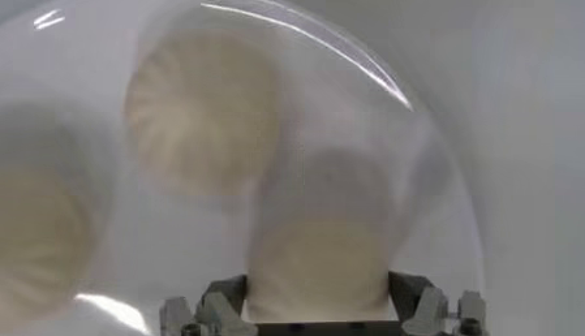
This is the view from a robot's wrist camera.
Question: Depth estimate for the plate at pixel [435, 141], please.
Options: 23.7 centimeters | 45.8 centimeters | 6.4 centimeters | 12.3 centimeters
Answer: 23.7 centimeters

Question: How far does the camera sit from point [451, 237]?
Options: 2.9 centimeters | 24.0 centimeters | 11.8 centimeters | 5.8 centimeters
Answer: 24.0 centimeters

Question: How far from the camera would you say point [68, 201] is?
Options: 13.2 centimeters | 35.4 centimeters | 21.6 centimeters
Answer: 21.6 centimeters

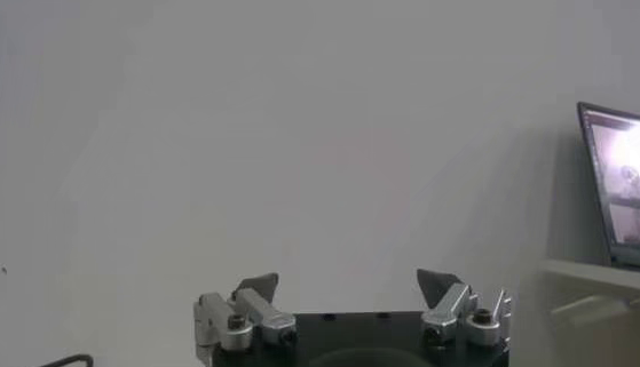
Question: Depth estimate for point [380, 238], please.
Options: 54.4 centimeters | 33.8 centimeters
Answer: 54.4 centimeters

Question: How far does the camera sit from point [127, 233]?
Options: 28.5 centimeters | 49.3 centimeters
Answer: 49.3 centimeters

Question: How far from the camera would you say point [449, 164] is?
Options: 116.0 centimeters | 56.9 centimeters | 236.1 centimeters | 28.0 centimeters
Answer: 56.9 centimeters

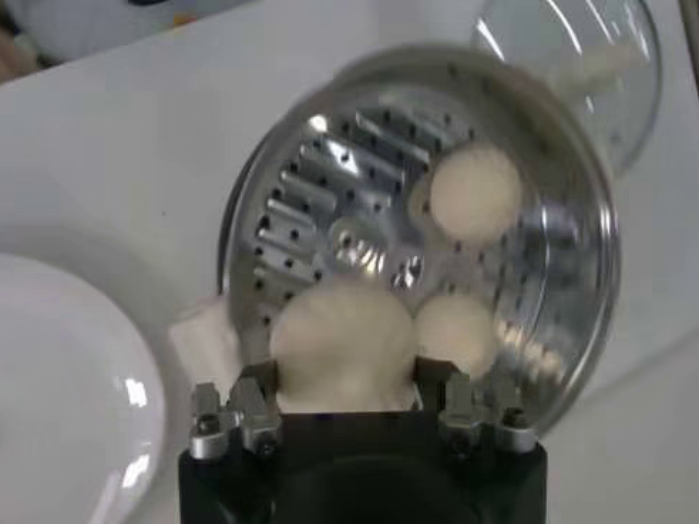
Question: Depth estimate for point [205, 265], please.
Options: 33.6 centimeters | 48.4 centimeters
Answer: 48.4 centimeters

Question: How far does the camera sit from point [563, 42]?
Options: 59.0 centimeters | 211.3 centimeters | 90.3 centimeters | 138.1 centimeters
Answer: 59.0 centimeters

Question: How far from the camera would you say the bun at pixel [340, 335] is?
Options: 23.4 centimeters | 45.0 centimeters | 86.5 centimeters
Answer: 23.4 centimeters

